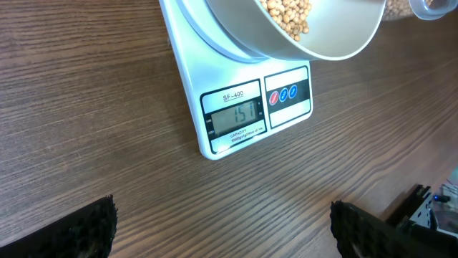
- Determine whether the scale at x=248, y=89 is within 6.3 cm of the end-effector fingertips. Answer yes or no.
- No
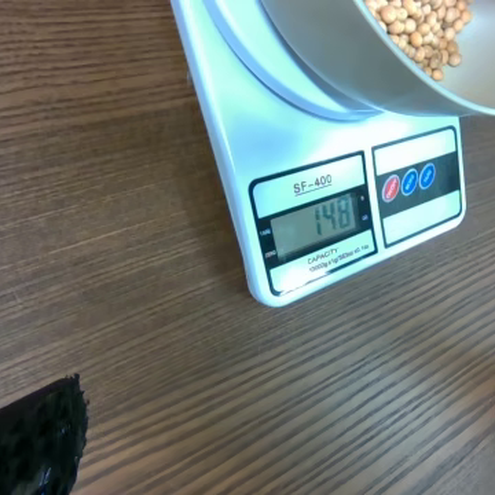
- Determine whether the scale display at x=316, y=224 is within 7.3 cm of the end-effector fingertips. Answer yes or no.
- No
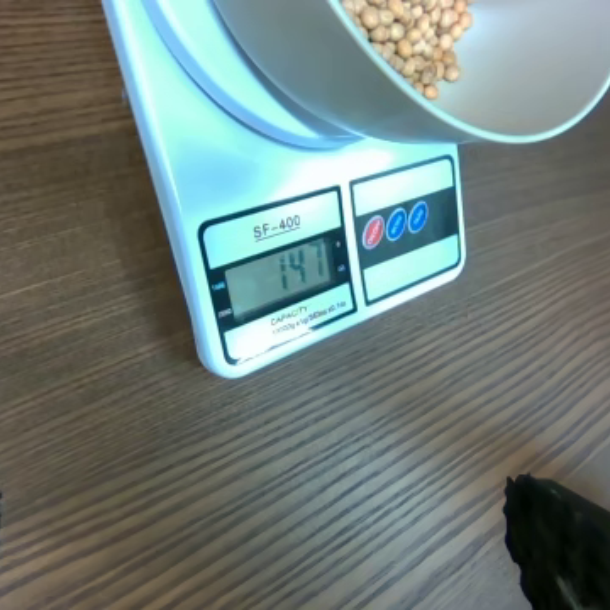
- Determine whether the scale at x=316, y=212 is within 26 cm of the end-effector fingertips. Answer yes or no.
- Yes
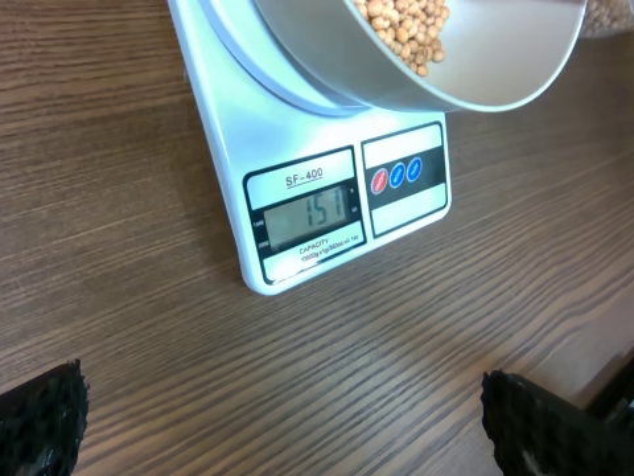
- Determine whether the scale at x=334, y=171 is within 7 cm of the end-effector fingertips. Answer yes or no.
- No
